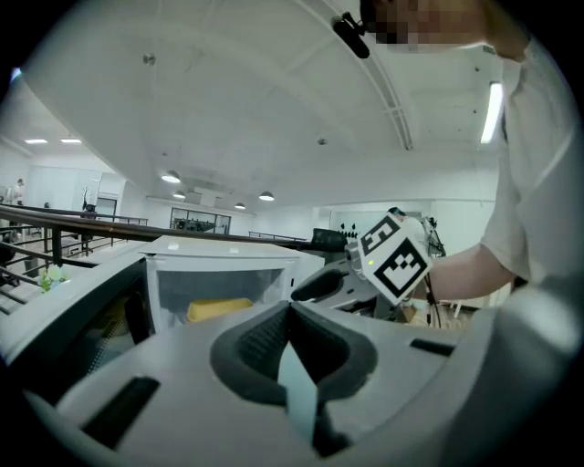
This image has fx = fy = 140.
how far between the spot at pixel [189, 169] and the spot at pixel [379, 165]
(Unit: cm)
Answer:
The estimated distance from the spot at pixel [379, 165] to the spot at pixel [189, 169] is 594.2 cm.
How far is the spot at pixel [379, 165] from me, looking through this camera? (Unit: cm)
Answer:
The spot at pixel [379, 165] has a depth from the camera of 289.0 cm.
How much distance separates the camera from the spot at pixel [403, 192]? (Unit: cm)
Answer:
From where the picture was taken, the spot at pixel [403, 192] is about 255.1 cm away.
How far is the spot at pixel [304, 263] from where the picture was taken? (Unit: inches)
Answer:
The distance between the lens and the spot at pixel [304, 263] is 14.7 in.
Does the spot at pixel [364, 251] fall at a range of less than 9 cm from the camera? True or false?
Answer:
false
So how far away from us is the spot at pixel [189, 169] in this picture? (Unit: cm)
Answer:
The distance from the camera to the spot at pixel [189, 169] is 398.9 cm.
